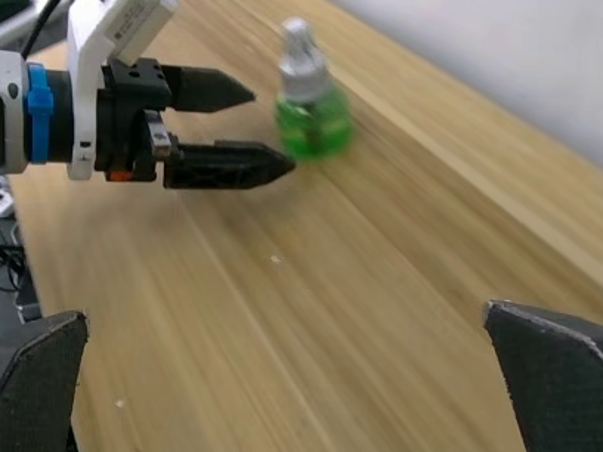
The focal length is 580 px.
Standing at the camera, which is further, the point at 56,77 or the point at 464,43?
the point at 464,43

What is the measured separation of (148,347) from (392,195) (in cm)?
15.4

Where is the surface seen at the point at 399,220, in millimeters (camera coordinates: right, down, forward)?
(51, -2, 309)

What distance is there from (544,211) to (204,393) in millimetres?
190

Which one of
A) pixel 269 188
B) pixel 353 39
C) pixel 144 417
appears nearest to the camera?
pixel 144 417

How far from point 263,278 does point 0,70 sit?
0.557ft

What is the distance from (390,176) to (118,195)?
0.170 metres

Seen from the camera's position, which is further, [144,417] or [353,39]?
[353,39]

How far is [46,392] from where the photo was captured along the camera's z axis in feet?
0.252

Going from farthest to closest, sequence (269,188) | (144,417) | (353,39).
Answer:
(353,39) → (269,188) → (144,417)

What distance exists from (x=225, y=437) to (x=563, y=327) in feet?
0.614

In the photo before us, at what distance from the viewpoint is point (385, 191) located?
32.6cm

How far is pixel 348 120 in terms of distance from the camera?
0.359m

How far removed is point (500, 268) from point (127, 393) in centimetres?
18.5

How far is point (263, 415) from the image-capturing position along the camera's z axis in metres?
0.245

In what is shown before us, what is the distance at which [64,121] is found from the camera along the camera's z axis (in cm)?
28.7

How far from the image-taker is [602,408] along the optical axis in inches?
2.83

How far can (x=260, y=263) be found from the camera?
1.002 ft

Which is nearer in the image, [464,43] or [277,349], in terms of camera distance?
[277,349]

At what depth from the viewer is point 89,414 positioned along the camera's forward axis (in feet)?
0.845

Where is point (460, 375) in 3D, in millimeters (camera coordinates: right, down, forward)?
(66, 63, 243)

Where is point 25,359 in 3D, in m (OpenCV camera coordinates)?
(-0.037, 0.018, 0.072)

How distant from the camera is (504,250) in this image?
0.285 metres
